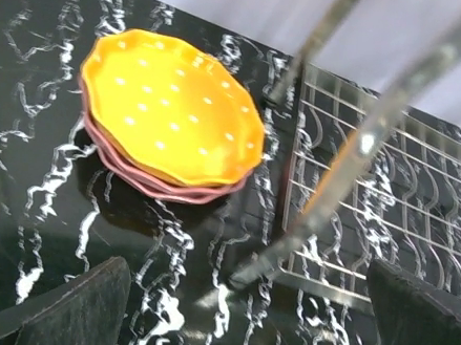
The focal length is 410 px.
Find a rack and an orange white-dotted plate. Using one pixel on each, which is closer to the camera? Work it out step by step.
Rack: at (382, 187), depth ≈ 59.1 cm
Orange white-dotted plate: at (169, 105), depth ≈ 42.6 cm
Compare the depths: 42.6 < 59.1
Closer: orange white-dotted plate
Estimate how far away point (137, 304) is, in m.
0.379
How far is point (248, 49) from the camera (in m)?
0.586
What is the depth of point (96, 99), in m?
0.368
